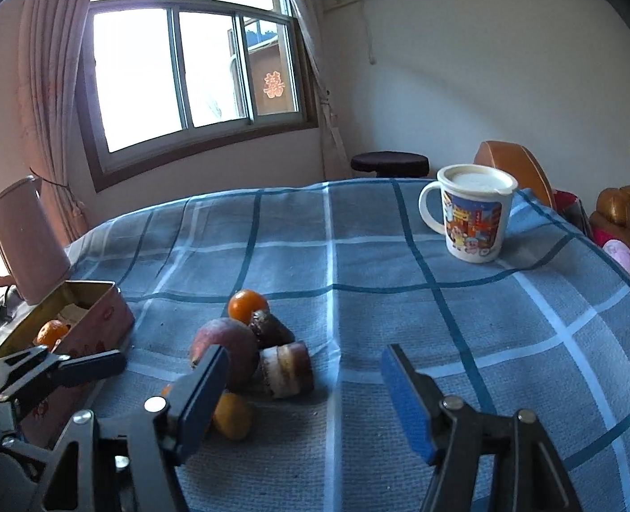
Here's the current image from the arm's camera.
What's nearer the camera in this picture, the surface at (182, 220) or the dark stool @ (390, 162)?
the surface at (182, 220)
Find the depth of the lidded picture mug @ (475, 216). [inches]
10.0 inches
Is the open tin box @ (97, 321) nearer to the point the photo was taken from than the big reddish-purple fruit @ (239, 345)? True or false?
false
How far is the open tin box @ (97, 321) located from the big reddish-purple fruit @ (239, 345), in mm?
170 millimetres
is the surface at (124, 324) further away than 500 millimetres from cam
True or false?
false
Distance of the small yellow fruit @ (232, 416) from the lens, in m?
0.134 metres
